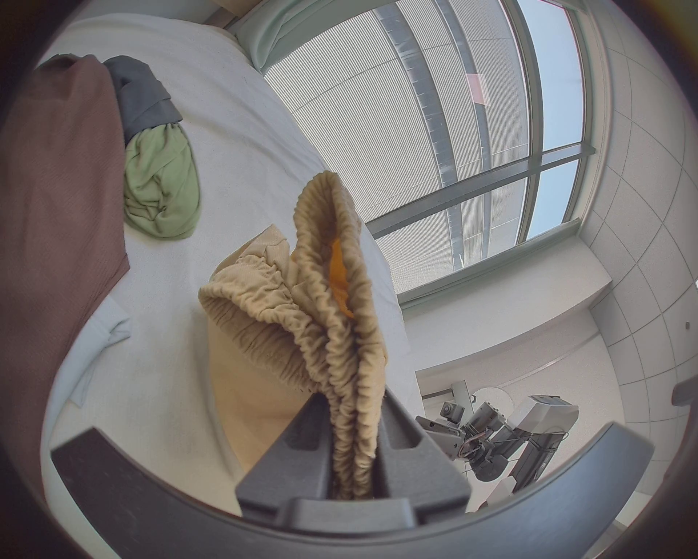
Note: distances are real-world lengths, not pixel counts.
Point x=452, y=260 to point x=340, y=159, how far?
Best guess: 151 centimetres.
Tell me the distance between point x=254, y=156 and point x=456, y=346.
They're about 216 centimetres apart.
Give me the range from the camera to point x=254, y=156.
Around 33 centimetres.
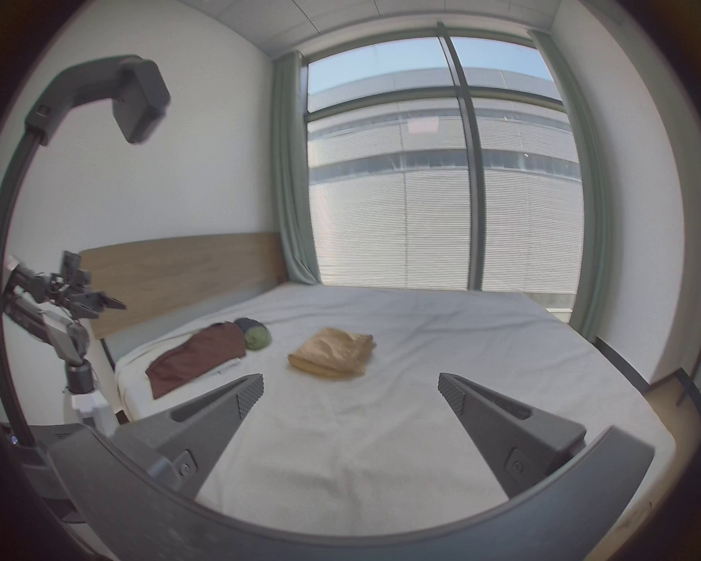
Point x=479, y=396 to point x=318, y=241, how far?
Best guess: 166 centimetres.
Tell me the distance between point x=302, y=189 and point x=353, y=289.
They're about 93 centimetres apart.
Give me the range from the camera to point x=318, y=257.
Around 167 centimetres.
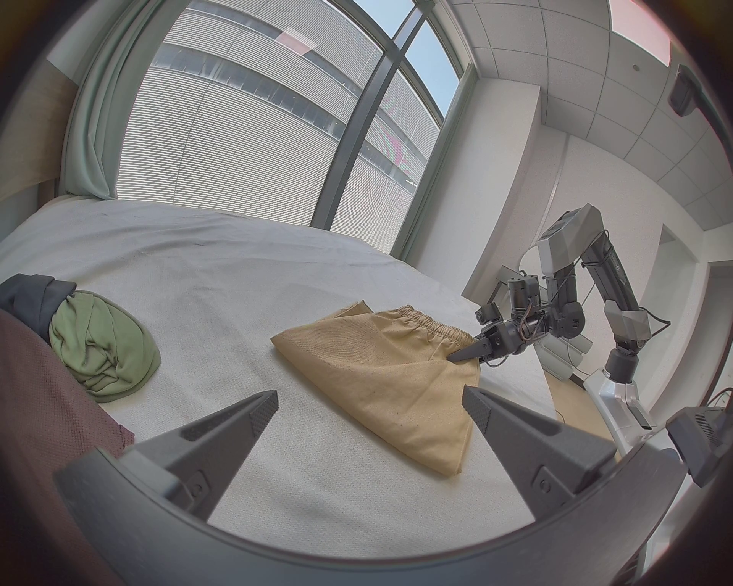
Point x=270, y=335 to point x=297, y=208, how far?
Best guess: 129 centimetres.
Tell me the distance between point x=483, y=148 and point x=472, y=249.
They're about 109 centimetres apart.
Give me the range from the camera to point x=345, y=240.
Around 126 centimetres.
